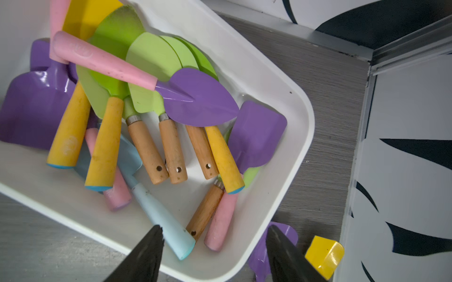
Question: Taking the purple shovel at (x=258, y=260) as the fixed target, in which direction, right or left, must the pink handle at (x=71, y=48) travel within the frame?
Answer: Right

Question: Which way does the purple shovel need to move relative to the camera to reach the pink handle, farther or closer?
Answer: Closer

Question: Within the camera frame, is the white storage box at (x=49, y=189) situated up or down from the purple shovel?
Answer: Up

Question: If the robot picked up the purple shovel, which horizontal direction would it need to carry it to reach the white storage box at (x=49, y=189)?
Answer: Left

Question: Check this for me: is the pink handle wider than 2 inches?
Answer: No

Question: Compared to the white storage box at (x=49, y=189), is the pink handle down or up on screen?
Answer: Up

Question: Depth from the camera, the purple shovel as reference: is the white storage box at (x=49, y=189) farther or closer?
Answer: Closer

